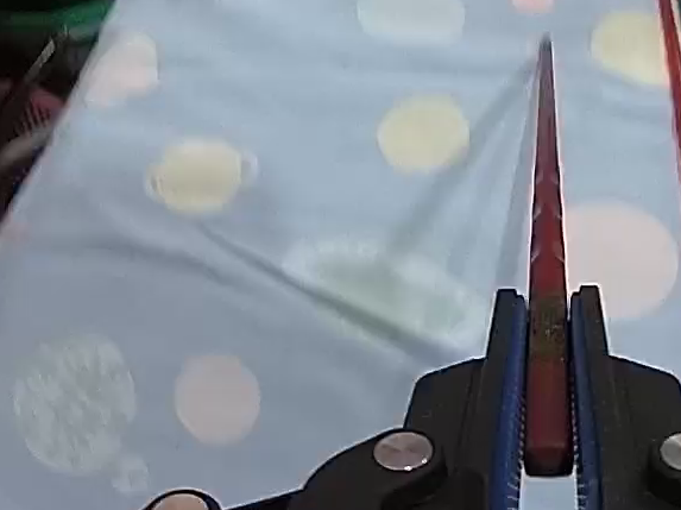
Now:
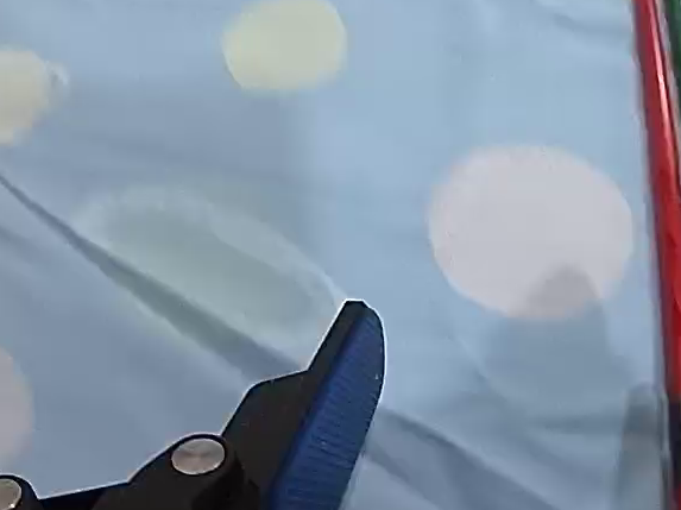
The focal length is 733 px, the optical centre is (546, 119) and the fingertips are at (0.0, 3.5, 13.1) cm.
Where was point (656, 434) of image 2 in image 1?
out of view
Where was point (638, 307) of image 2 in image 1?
out of view
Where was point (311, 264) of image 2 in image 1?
[461, 287]
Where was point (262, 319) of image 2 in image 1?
[433, 327]
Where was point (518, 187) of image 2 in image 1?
[595, 230]
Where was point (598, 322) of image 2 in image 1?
[655, 318]
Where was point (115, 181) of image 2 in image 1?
[309, 236]
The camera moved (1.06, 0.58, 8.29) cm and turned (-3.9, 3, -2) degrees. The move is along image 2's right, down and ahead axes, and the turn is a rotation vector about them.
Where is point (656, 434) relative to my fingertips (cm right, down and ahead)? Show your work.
In image 1: out of view, so can't triangulate
Depth by eye ≈ 14.7 cm
Right of the camera ≈ 2.4 cm
Down from the camera ≈ 6.8 cm
Offset = (right, down, depth) − fingertips = (2.4, 6.8, 14.7) − (0.0, 3.5, 13.1) = (2.4, 3.3, 1.6) cm
Would closing now pinch that exact spot? no
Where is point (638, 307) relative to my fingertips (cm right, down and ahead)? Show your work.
In image 1: out of view, so can't triangulate
Depth by eye ≈ 16.5 cm
Right of the camera ≈ 2.1 cm
Down from the camera ≈ 4.4 cm
Offset = (right, down, depth) − fingertips = (2.1, 4.4, 16.5) − (0.0, 3.5, 13.1) = (2.1, 0.9, 3.4) cm
Would closing now pinch that exact spot? no
